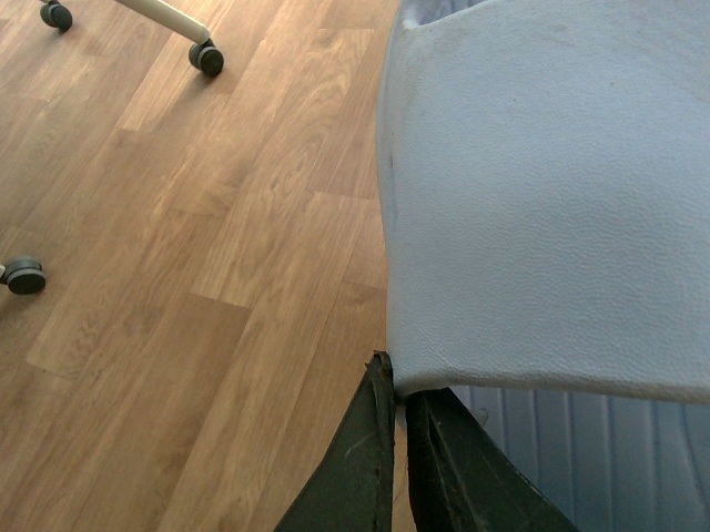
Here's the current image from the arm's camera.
1. Give me the depth of the surface at (651, 157).
(1) 1.0 inches
(2) 2.6 inches
(3) 1.6 inches
2
2. How much larger is the depth of the surface at (211, 36) than that of the surface at (604, 262)?
(1) 94.2 inches
(2) 55.5 inches
(3) 32.7 inches
3
3. the camera and the surface at (424, 295) less than 5.2 inches apart?
(1) Yes
(2) No
1
4. how much further back is the surface at (81, 70) compared to the surface at (516, 345)
(1) 4.6 inches
(2) 35.3 inches
(3) 17.8 inches
(4) 9.0 inches
2
5. distance the surface at (651, 157) and the surface at (424, 295)
(1) 1.6 inches
(2) 2.8 inches
1
